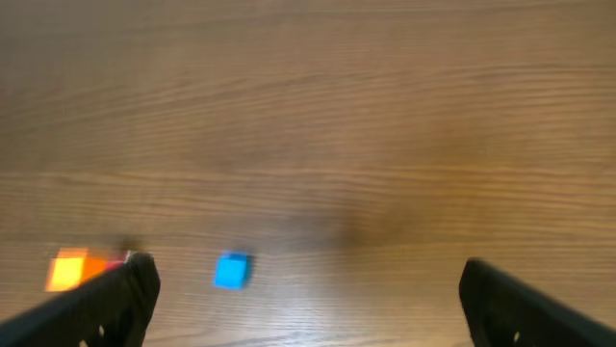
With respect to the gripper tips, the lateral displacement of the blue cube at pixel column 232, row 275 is 79 millimetres to the left.
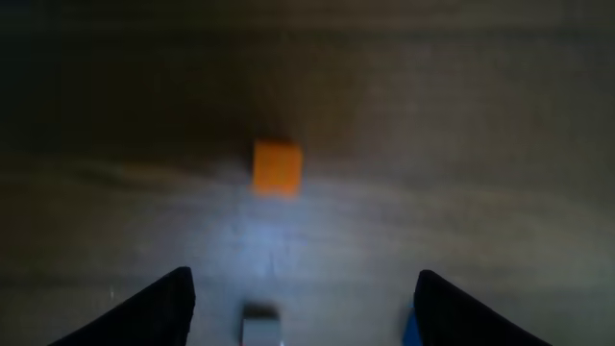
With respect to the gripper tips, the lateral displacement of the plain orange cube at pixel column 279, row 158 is 15 millimetres to the left.
